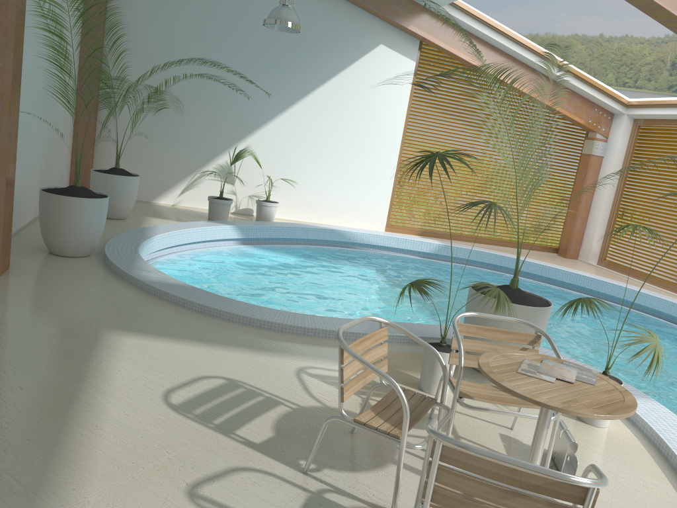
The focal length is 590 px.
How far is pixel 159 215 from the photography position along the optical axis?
9267 mm

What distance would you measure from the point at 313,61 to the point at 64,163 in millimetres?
4520

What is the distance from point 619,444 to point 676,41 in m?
15.3

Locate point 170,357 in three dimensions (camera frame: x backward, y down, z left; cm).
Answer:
(-399, 70, 114)

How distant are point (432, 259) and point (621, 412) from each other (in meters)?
8.57

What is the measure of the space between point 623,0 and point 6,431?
17.9 meters

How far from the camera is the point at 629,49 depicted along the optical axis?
16.0 m

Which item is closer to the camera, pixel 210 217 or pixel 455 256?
pixel 210 217

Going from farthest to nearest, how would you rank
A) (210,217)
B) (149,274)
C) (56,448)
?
1. (210,217)
2. (149,274)
3. (56,448)

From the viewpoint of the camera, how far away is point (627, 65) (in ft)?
52.8

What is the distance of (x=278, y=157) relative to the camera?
10699 millimetres

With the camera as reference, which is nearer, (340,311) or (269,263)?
(340,311)

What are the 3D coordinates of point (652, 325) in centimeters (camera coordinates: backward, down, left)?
(-867, 105, -464)

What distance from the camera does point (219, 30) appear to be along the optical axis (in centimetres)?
996

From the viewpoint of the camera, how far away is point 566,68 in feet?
15.9

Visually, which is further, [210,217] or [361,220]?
[361,220]

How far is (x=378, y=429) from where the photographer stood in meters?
2.69

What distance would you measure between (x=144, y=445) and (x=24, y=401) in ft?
2.49

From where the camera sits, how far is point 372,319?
3159 millimetres

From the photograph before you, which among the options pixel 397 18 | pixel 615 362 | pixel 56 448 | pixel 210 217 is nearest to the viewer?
pixel 56 448

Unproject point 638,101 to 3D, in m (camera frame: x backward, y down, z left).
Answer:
(-11.15, -2.90, -5.70)

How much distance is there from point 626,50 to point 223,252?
1336cm

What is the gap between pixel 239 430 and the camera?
3.19 m
